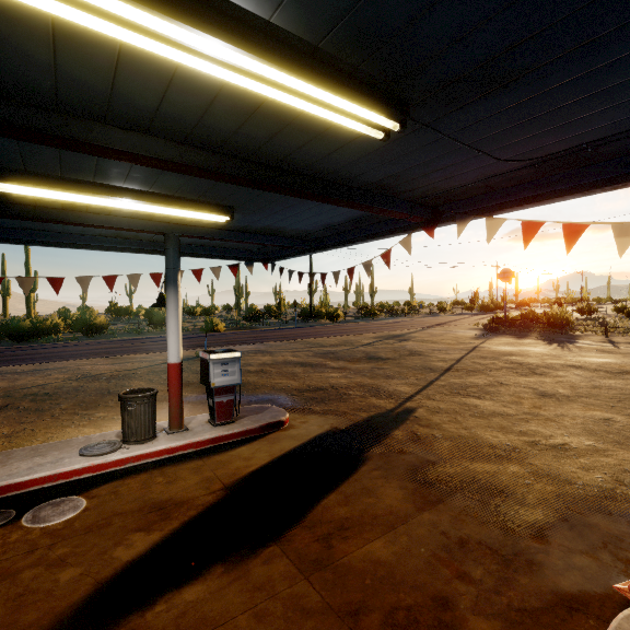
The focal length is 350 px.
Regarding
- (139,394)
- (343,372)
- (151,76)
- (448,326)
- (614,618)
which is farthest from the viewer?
(448,326)

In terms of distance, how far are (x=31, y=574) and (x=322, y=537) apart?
3014mm

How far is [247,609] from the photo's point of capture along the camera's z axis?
3130 millimetres

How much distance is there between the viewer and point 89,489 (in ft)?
17.1

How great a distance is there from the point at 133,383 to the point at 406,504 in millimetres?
9523

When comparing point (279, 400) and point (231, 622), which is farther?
point (279, 400)

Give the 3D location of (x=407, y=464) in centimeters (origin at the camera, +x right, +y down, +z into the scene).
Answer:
(157, 254, 588)

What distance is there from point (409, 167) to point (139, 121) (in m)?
2.81

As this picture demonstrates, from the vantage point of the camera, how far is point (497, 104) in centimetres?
278

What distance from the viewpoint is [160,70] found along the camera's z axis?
95.2 inches

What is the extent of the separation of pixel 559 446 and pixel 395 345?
12360 mm

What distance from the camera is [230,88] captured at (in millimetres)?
2602

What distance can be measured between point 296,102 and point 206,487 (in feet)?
16.8

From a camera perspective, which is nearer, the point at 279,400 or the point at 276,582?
the point at 276,582

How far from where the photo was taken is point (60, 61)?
7.69 ft

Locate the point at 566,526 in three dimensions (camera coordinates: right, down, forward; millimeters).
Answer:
(3077, 2594, 4189)

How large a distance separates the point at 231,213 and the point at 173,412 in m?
4.05

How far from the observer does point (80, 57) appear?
7.54 ft

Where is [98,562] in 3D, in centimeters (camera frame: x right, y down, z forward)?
(-228, 262, 372)

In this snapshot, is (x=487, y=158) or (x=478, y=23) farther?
(x=487, y=158)

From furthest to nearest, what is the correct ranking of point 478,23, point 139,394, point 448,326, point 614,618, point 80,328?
point 448,326, point 80,328, point 139,394, point 614,618, point 478,23

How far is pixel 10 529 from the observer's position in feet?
14.1

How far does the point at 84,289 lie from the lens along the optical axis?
315 inches
